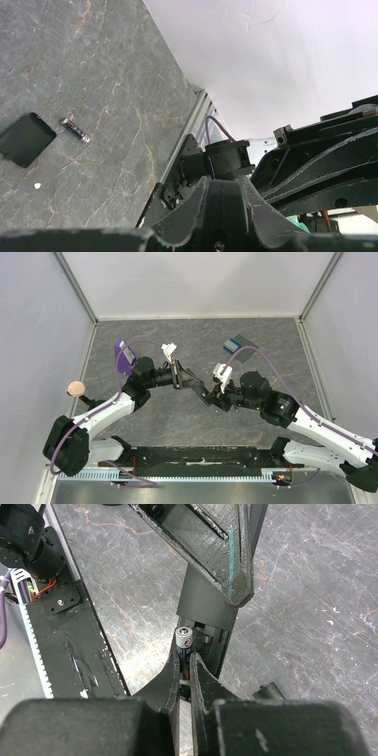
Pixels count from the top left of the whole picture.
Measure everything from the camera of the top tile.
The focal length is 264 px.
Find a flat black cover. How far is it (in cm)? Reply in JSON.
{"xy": [24, 139], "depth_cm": 28.8}
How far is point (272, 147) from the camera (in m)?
0.512
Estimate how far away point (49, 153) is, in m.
0.313
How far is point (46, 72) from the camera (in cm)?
33.2
